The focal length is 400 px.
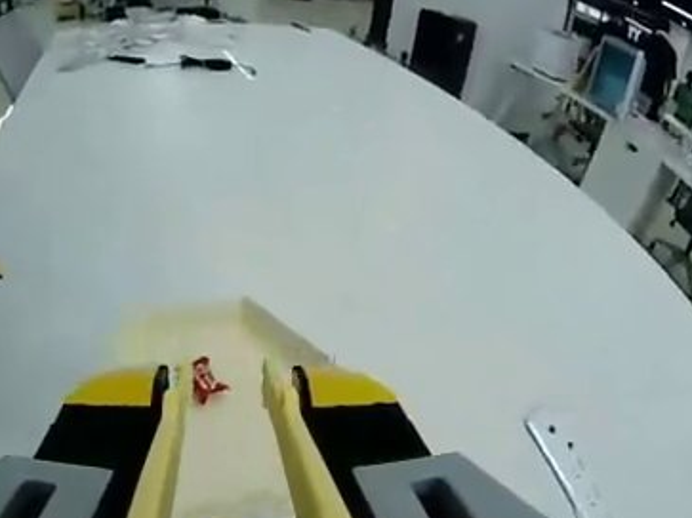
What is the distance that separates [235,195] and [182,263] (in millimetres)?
153

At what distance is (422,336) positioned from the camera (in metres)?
0.44

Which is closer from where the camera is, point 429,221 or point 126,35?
point 429,221

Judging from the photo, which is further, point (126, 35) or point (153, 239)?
point (126, 35)

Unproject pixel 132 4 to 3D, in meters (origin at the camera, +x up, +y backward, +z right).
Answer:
(3.207, -3.805, -2.551)

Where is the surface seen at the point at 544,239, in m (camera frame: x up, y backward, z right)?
(0.020, -0.655, 0.355)

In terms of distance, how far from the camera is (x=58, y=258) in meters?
0.37

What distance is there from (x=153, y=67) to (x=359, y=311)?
849 mm

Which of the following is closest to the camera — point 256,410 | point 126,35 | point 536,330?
point 256,410

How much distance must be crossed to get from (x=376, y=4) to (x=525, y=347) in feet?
11.57

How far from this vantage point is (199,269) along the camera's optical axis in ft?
1.40

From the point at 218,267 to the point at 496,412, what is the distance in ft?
1.14

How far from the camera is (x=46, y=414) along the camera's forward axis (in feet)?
0.84

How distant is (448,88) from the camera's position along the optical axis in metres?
2.53

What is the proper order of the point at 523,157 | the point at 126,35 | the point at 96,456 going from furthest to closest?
1. the point at 126,35
2. the point at 523,157
3. the point at 96,456

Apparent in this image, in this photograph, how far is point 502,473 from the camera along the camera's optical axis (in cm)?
33.4

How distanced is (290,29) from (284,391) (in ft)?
5.57

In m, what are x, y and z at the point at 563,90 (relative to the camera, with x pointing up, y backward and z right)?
(0.871, -1.968, 1.336)

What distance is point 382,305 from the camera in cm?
45.9

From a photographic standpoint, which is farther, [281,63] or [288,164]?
[281,63]

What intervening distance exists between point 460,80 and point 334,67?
5.755ft

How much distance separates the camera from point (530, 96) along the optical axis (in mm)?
2510

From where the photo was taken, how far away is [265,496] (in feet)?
0.89
